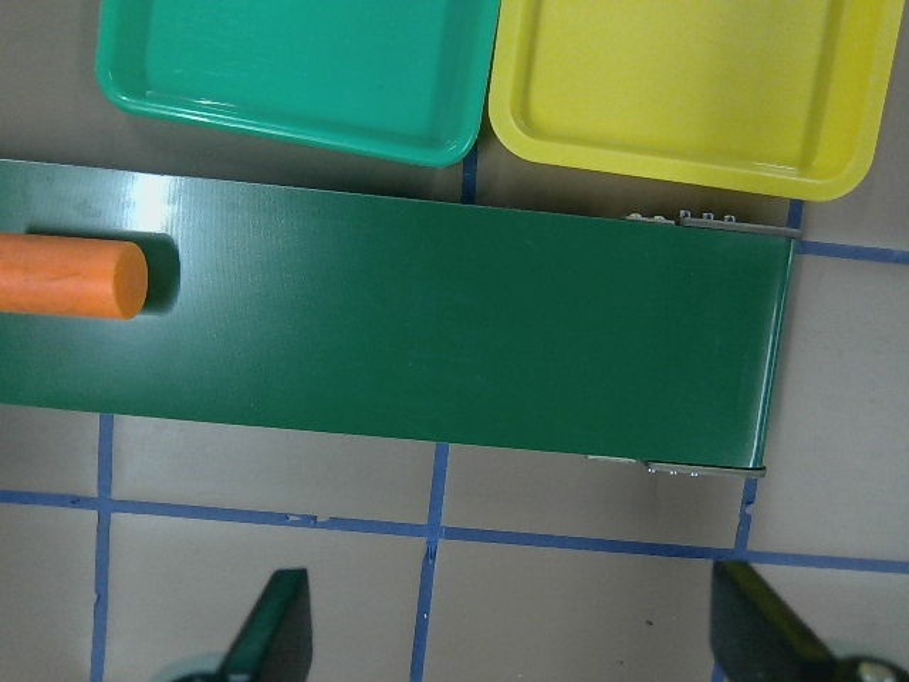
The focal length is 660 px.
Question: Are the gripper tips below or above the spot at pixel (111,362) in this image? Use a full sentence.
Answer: The gripper tips appear below the spot at pixel (111,362) in the image.

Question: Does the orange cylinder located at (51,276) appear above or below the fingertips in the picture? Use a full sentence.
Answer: In the picture, the orange cylinder located at (51,276) is above the fingertips.

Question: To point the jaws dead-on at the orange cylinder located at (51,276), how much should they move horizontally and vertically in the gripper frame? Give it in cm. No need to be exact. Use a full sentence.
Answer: To line the gripper up with the orange cylinder located at (51,276) in its own frame, it should move 24 centimeters left and 7 centimeters up.

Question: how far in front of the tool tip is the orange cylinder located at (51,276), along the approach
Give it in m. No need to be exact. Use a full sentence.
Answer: Along where the gripper points, the separation between its tips and the orange cylinder located at (51,276) is 0.22 meters.

